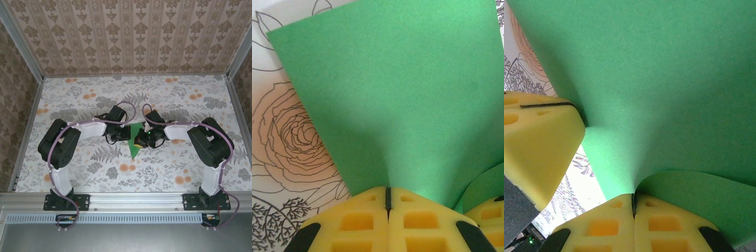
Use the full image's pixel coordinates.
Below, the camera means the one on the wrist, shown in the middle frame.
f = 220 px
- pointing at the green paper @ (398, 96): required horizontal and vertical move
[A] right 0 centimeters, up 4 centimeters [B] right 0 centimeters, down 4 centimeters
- A
